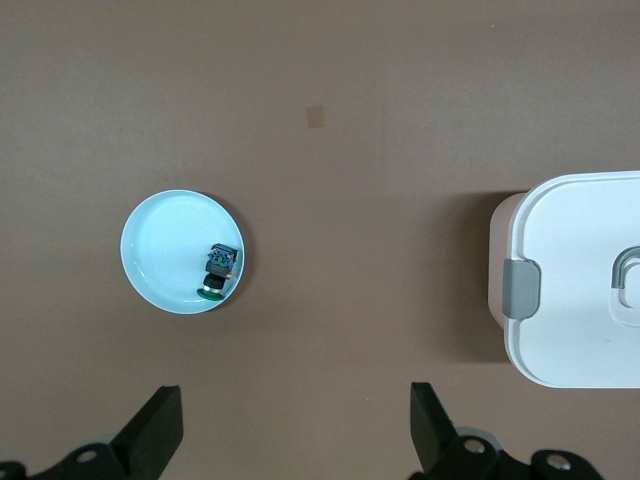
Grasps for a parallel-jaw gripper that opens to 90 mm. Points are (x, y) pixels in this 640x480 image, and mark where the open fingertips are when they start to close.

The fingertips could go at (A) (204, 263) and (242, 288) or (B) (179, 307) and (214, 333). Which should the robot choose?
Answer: A

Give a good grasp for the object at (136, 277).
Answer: [[197, 281], [212, 313]]

